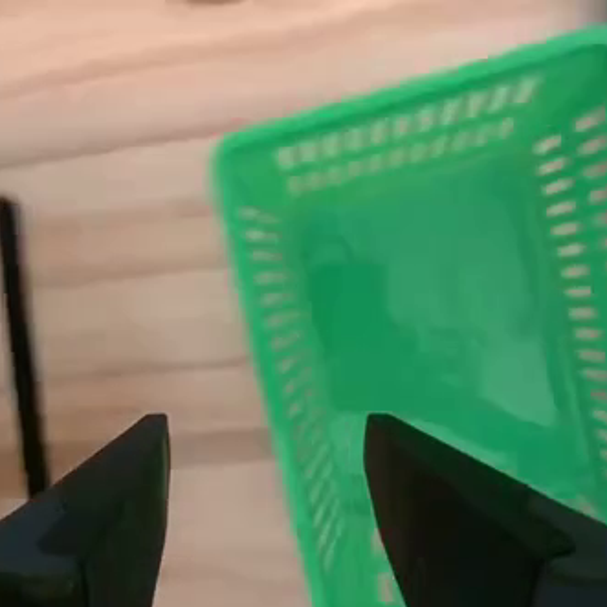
What's the approach-axis offset to the green basket @ (x=450, y=217) from the fingertips? Report lengths in centimetres. -> 12.4 centimeters
In the gripper frame, how far must I translate up or down so I'm aligned with the green basket @ (x=450, y=217)? Report lengths in centimetres. -> 2.0 centimeters up
Align with the green basket @ (x=450, y=217): left or right? -> right
